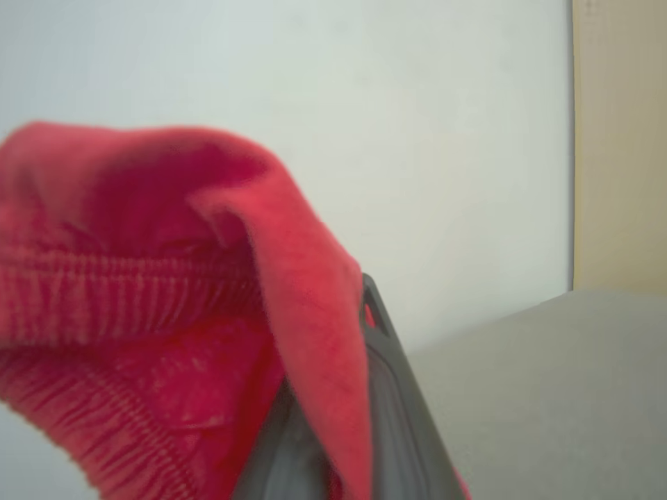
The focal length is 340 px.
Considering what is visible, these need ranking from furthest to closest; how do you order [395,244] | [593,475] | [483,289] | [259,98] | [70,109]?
1. [483,289]
2. [395,244]
3. [259,98]
4. [70,109]
5. [593,475]

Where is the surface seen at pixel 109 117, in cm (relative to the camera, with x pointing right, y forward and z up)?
(-32.3, 51.1, 19.3)

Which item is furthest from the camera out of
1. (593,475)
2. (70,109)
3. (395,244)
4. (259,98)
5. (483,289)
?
(483,289)

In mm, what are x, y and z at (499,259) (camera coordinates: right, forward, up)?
(442, 879, -25)

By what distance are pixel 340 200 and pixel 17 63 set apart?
0.51 meters

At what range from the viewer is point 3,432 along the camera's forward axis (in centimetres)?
50.4

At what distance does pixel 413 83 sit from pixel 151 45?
18.63 inches

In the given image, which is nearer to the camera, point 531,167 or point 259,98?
point 259,98

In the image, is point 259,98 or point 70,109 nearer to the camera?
point 70,109

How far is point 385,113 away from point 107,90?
0.47 m

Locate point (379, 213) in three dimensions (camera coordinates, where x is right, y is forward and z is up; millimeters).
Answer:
(98, 724, 78)

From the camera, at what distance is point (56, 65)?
475 mm

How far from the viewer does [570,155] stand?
3.059 feet

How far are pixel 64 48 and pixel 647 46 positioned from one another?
1113 mm

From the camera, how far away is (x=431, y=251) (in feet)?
2.60

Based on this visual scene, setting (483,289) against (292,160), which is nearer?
(292,160)

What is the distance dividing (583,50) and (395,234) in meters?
0.71

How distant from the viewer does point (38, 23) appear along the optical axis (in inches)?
18.07

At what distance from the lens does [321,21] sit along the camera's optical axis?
60.6cm

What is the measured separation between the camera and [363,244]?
0.72m

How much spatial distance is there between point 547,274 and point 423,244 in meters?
0.47

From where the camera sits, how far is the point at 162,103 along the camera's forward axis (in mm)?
537

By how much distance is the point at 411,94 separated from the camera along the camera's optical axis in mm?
702
